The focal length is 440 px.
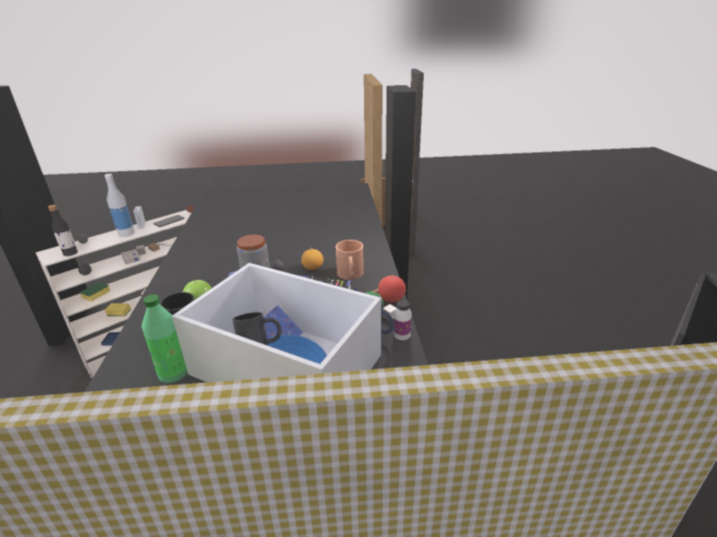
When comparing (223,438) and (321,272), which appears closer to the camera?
(223,438)

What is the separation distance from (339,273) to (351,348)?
0.522 meters

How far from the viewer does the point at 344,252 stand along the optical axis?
1.363 metres

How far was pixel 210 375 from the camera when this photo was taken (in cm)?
100.7

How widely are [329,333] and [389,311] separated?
0.593 ft

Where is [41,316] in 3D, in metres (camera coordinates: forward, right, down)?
(2.426, -1.728, 0.262)

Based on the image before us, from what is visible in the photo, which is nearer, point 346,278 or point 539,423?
point 539,423

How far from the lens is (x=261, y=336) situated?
0.961m

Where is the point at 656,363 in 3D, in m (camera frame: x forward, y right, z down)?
(0.243, 0.163, 0.052)

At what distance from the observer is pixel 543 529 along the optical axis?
303mm

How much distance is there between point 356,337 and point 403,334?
24.1cm

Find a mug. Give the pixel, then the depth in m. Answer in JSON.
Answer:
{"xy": [254, 328], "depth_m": 0.949}

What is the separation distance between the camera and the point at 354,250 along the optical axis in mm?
1445

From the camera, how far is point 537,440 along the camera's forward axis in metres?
0.255

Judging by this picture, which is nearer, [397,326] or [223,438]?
[223,438]

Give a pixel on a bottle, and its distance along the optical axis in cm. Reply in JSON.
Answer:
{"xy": [163, 341], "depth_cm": 97.3}

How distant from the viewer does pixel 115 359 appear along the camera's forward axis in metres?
1.102

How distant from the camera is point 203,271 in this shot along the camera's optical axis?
4.824ft

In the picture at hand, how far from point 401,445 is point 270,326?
868 mm
